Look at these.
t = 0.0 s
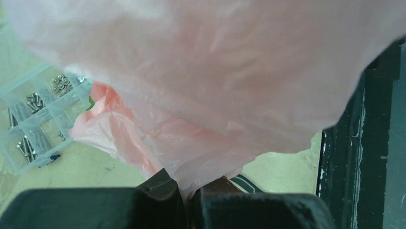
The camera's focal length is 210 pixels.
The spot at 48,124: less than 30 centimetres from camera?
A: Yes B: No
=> B
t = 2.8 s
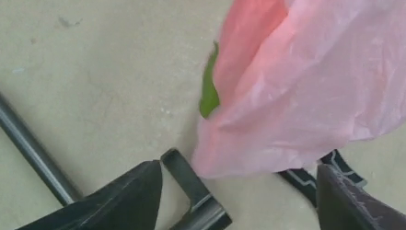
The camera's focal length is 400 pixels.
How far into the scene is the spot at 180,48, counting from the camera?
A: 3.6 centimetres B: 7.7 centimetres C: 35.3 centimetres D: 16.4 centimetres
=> C
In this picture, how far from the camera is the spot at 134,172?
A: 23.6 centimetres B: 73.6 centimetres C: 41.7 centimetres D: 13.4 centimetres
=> D
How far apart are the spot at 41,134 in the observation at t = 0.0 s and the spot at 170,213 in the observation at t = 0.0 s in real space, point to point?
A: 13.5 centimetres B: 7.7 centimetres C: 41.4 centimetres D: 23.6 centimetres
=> C
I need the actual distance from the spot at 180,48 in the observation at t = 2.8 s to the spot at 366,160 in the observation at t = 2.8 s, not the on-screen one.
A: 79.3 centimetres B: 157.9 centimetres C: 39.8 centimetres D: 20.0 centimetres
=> D
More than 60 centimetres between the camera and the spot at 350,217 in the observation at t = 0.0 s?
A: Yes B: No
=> B
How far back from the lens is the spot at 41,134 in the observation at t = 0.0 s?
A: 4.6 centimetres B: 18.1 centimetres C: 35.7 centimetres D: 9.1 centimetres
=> C
